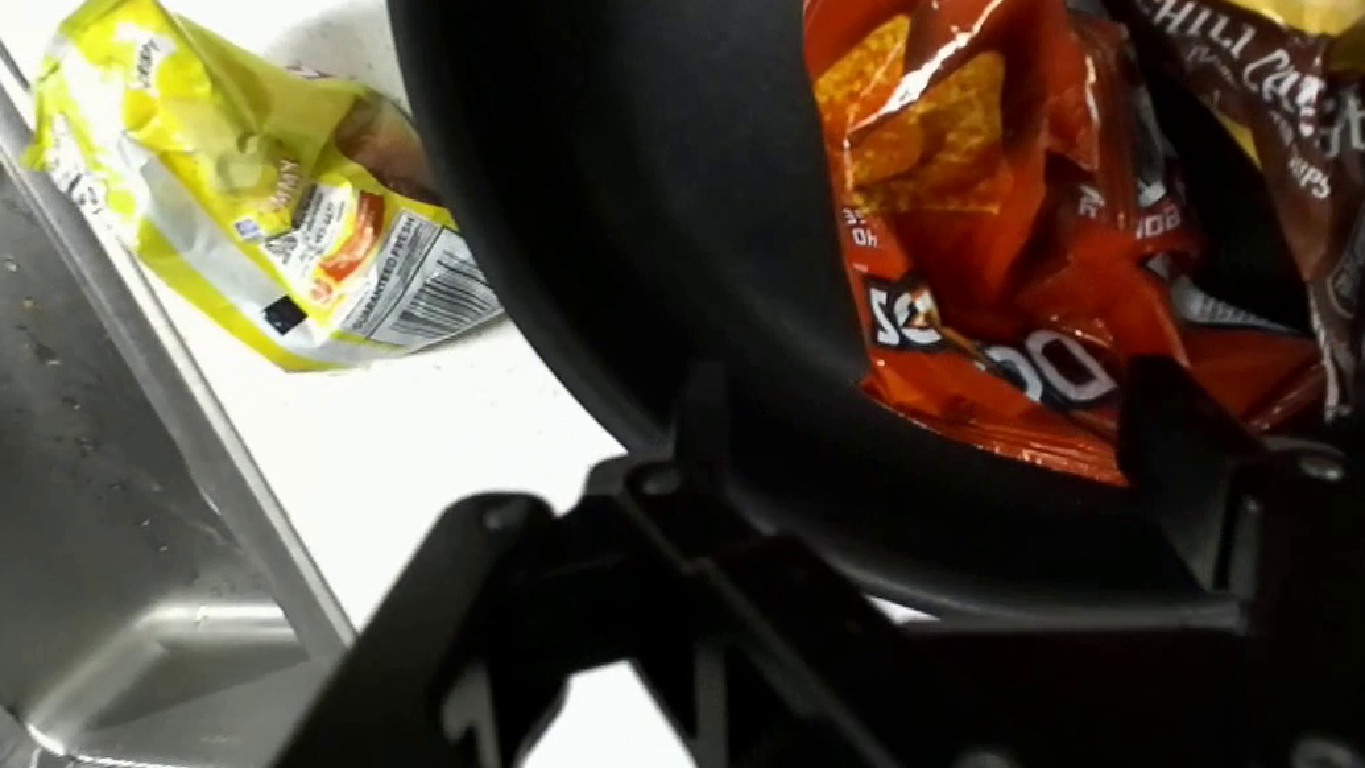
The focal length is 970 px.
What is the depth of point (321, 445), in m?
0.394
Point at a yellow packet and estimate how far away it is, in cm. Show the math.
Position in the image: (252, 197)
Edge pixels: (183, 295), (348, 82)
Span in the image = √((348 - 183)² + (295 - 82)²) = 269 px
Physical span ≈ 7.6 cm
Distance from the camera = focal length · physical span / span in the image = 970 · 7.6 / 269 = 27.4 cm
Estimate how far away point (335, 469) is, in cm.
39.8
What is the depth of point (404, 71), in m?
0.223
